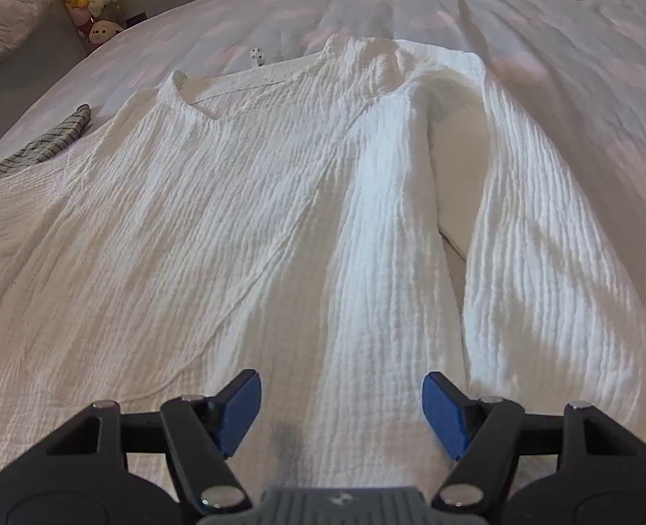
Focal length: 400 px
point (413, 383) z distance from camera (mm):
174
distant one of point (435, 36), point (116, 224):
point (435, 36)
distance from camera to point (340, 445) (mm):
163
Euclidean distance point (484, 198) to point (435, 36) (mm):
302
